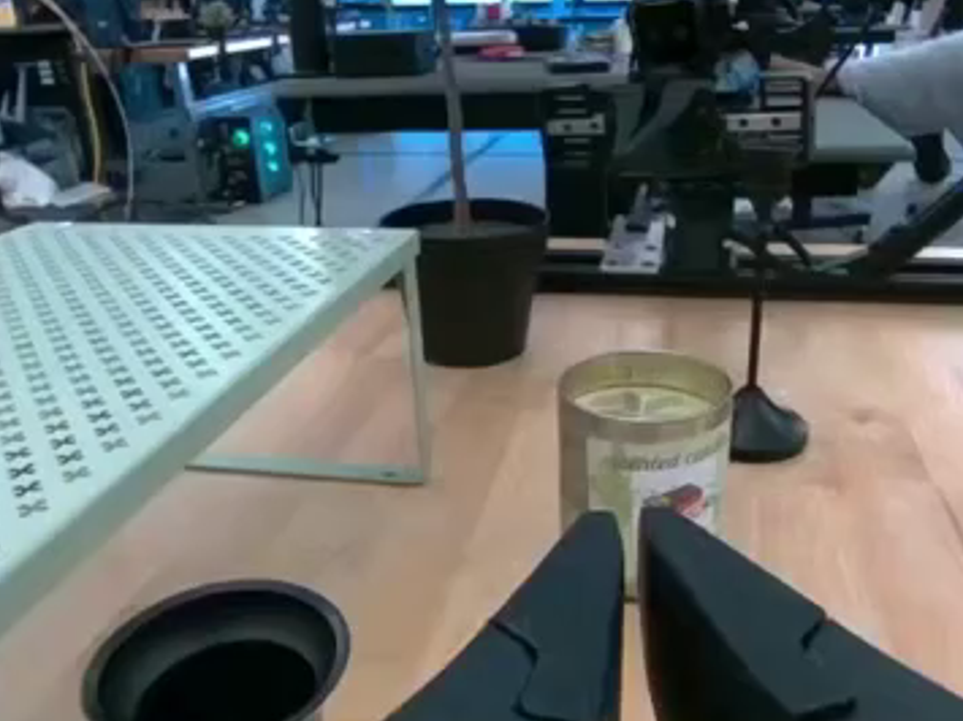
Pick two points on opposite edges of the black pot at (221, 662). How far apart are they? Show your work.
Actual span: about 3.3 cm
Edges: (96, 655), (345, 655)
Apparent span = 345 - 96 = 249 px
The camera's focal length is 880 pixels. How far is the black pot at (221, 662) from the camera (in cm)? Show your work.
Depth = focal length * actual span / apparent span = 880 * 3.3 / 249 = 11.7 cm
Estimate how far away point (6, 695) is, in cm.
34.3
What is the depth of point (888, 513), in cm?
44.4
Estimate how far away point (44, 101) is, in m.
3.631
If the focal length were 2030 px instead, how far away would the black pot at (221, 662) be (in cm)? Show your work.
Depth = focal length * actual span / apparent span = 2030 * 3.3 / 249 = 26.9 cm
